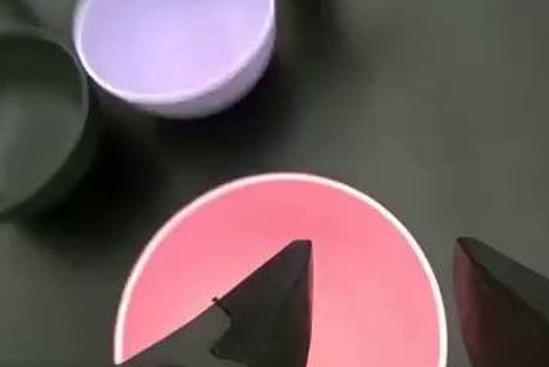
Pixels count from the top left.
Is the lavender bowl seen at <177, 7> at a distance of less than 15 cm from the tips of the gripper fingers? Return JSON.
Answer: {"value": false}
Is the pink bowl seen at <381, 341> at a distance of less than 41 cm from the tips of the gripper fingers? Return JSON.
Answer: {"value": true}
